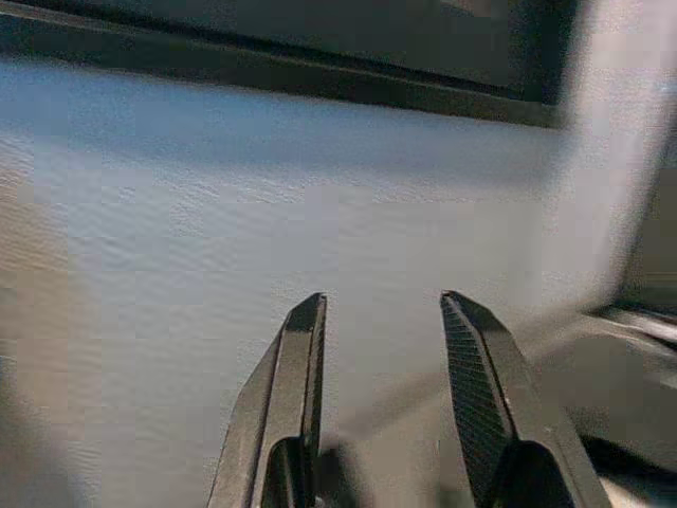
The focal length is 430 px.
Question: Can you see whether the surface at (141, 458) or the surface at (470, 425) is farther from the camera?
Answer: The surface at (141, 458)

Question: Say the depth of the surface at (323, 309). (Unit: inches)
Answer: 3.9 in

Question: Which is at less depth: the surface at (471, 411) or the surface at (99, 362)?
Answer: The surface at (471, 411)

